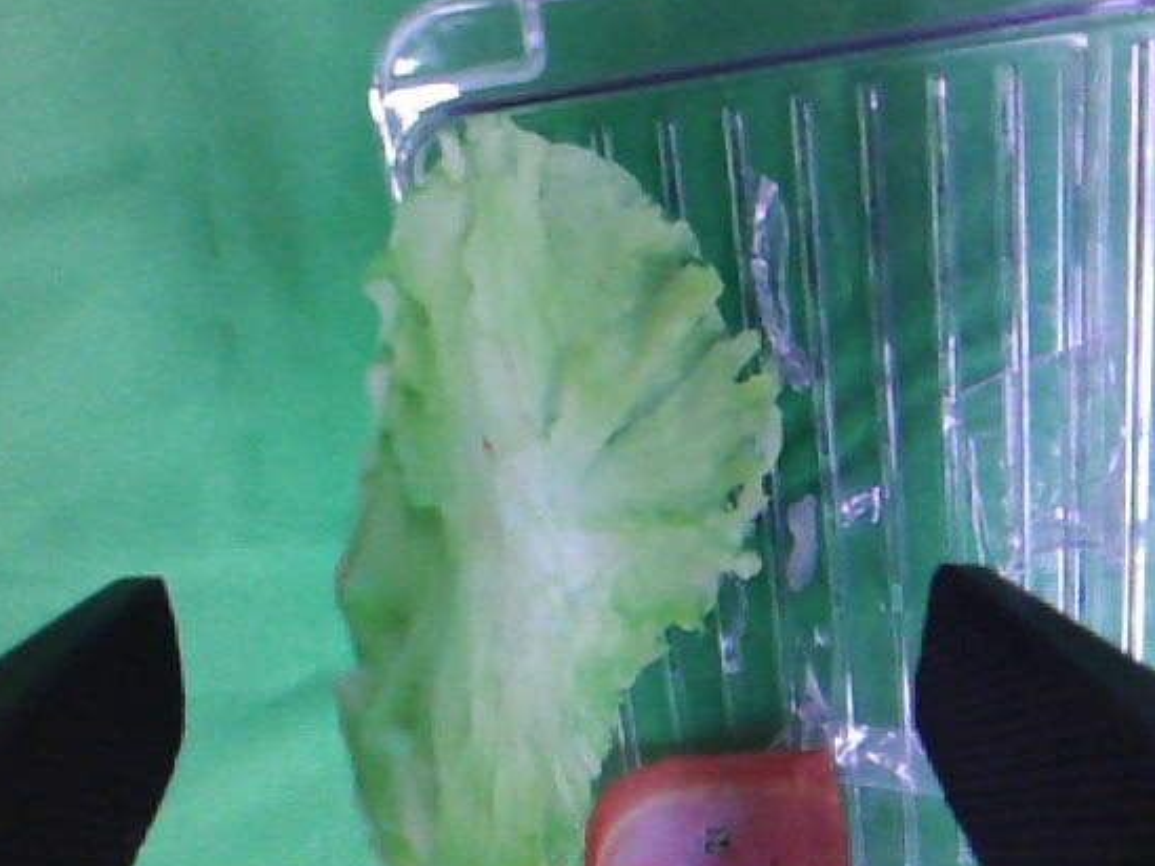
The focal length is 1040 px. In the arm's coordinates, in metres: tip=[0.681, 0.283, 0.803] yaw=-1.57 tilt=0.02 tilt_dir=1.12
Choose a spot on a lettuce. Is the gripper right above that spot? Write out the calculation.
Lettuce: pixel (552, 547)
Spot straight below the gripper: (548, 466)
Error right in the picture ≈ 0.001 m
Error up in the picture ≈ -0.015 m
Picture right, in the arm's axes = (cos(yaw), sin(yaw)) = (cos(-1.57), sin(-1.57)) = (0.001, -1.000)
Picture up, in the arm's axes = (-sin(yaw), cos(yaw)) = (1.000, 0.001)
Move = error right · picture right + error up · picture up = 0.001 · (0.001, -1.000) + (-0.015) · (1.000, 0.001) = (-0.015, -0.001) m
New position = tip + move = (0.681, 0.283) + (-0.015, -0.001) = (0.666, 0.282) m
Distance to move = √((-0.015)² + (-0.001)²) = 0.015 m
Lined up (within 0.02 m)? 0.015 < 0.02, so yes
